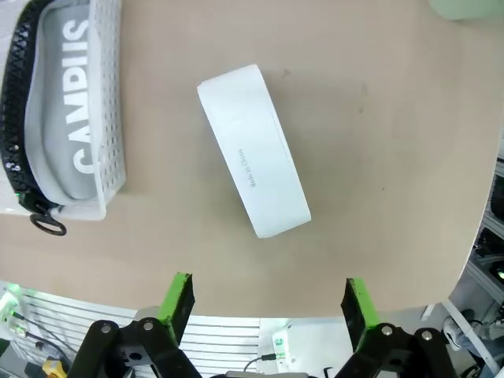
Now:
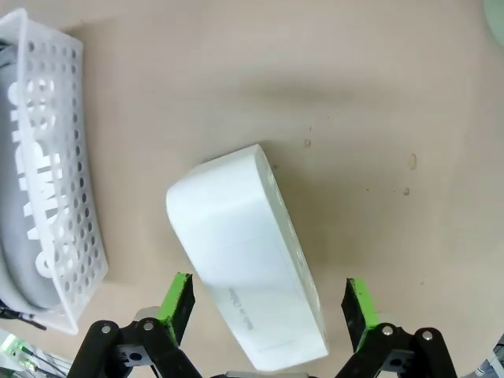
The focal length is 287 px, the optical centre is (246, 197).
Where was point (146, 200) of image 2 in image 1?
[167, 116]
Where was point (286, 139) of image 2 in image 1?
[272, 69]
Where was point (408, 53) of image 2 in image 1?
[355, 16]
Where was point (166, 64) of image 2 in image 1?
[190, 19]
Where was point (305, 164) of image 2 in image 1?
[285, 86]
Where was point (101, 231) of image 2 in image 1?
[124, 145]
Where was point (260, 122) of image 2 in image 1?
[255, 57]
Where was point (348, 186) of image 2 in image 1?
[316, 101]
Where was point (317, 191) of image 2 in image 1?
[294, 105]
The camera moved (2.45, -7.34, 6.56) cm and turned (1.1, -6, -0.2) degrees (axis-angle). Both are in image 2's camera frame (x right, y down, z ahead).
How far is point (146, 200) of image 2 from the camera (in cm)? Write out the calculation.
Same point in image 1: (167, 116)
Lens distortion: too large to triangulate
Depth: about 19.8 cm
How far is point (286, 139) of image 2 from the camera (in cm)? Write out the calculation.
Same point in image 1: (272, 69)
Lens distortion: too large to triangulate
Depth: about 16.7 cm
